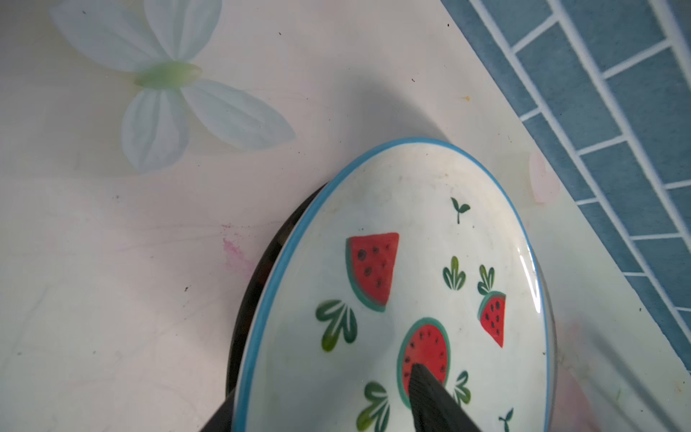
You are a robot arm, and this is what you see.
Q1. Between the spot at pixel [75, 322] and the spot at pixel [206, 84], what's closest to the camera? Answer in JSON.
A1. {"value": "spot at pixel [75, 322]"}

Q2. Between the spot at pixel [468, 22] and the spot at pixel [407, 212], what's closest to the camera? Answer in JSON.
A2. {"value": "spot at pixel [407, 212]"}

Q3. Between the spot at pixel [135, 173] and the spot at pixel [230, 39], what's closest to the camera? Answer in JSON.
A3. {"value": "spot at pixel [135, 173]"}

Q4. what is distance of the spot at pixel [597, 260] to the camera
Measure in centimetres. No need to be exact. Answer in JSON.
A4. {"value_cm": 27}

Q5. What is the distance between the spot at pixel [230, 39] and the spot at pixel [597, 260], measured point to point? Measure in centimetres. No need to be exact. Answer in JSON.
A5. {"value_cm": 40}

Q6. What's the length of the vector from the spot at pixel [468, 22] to the spot at pixel [135, 173]? Measure in centimetres. No need to be exact. Answer in JSON.
A6. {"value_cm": 31}

